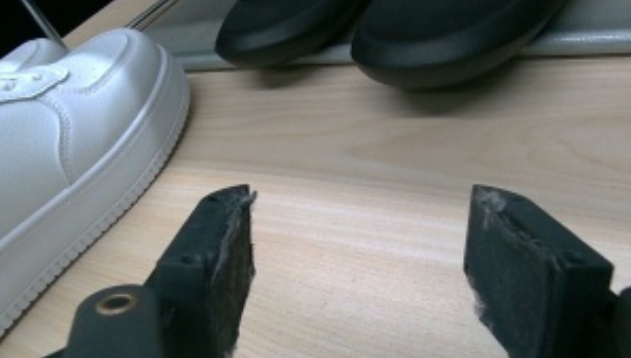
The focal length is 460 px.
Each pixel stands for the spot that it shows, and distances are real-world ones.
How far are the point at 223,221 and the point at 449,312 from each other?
0.091 meters

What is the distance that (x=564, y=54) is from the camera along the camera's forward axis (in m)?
0.212

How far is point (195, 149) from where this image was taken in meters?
0.271

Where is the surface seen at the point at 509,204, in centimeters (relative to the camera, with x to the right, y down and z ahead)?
(3.7, 0.5, 8.8)

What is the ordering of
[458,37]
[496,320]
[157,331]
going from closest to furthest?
[157,331] → [496,320] → [458,37]

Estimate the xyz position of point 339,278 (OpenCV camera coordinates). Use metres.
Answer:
(0.009, 0.037, 0.169)

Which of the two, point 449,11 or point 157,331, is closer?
point 157,331

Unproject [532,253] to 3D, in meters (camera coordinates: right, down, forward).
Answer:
(0.035, 0.012, 0.073)

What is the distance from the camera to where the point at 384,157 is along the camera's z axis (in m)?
0.208

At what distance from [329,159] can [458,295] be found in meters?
0.095

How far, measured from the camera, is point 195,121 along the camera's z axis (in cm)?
29.7

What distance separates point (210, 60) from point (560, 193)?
0.255m

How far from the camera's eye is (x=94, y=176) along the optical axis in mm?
234

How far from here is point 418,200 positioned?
0.183m

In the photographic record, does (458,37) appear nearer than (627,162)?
No

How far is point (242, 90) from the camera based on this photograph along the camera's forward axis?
304mm

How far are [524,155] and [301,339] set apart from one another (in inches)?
4.36

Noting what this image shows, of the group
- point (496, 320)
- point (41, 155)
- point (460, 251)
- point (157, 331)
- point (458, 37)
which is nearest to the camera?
point (157, 331)

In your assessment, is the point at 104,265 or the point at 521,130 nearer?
the point at 521,130

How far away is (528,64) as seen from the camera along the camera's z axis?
0.719 feet

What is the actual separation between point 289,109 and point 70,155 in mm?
116

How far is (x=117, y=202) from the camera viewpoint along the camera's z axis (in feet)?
0.799

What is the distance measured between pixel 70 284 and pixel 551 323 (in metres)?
0.218
